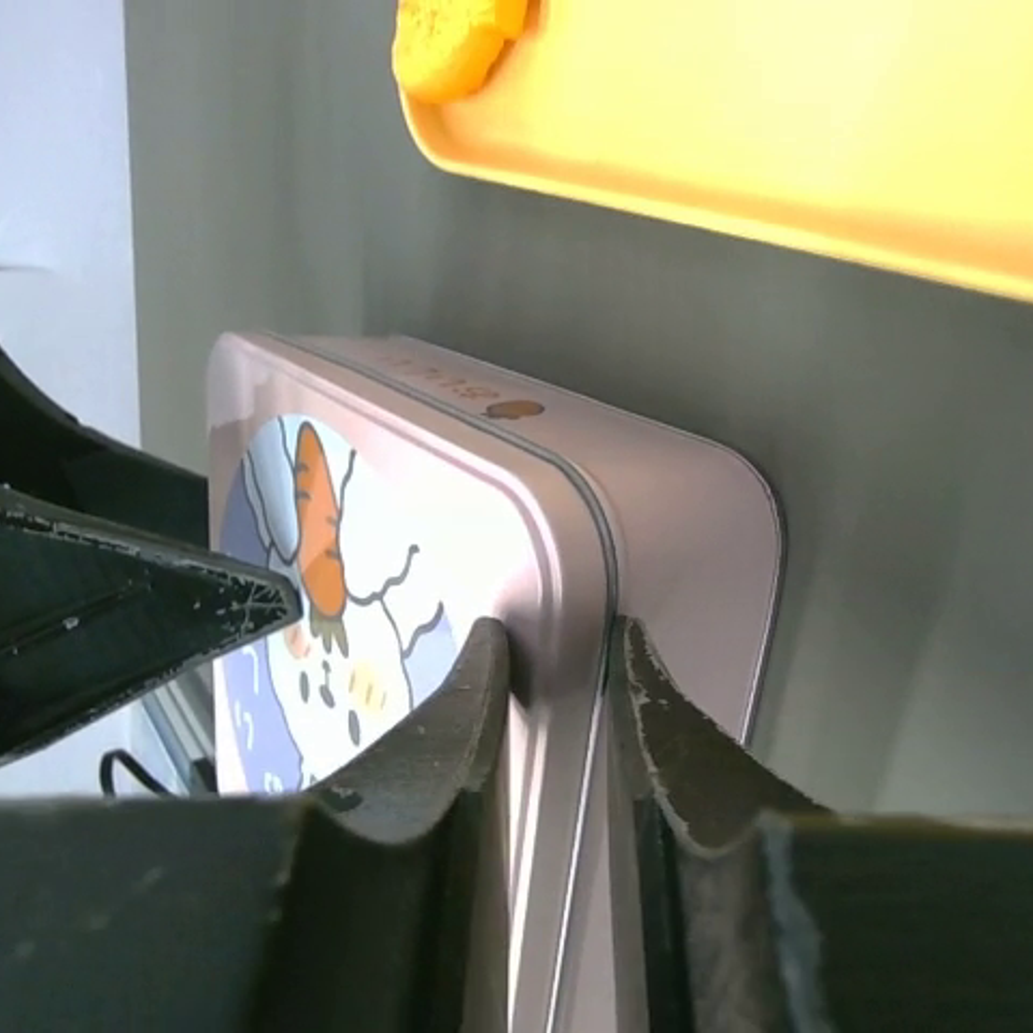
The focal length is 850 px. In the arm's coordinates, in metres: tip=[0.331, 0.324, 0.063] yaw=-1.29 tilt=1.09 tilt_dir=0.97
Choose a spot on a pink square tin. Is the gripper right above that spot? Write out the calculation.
Pink square tin: at (429, 489)
Spot straight below the gripper: (746, 601)
Gap right in the picture: about -0.025 m
Gap up in the picture: about 0.025 m
Picture right, in the arm's axes = (cos(yaw), sin(yaw)) = (cos(-1.29), sin(-1.29)) = (0.277, -0.961)
Picture up, in the arm's axes = (-sin(yaw), cos(yaw)) = (0.961, 0.277)
Move = gap right * picture right + gap up * picture up = -0.025 * (0.277, -0.961) + 0.025 * (0.961, 0.277) = (0.017, 0.031) m
Goal = tip + move = (0.331, 0.324) + (0.017, 0.031) = (0.348, 0.355) m
Distance to move = sqrt(0.017^2 + 0.031^2) = 0.035 m
Lined up (within 0.02 m)? 0.035 >= 0.02, so no
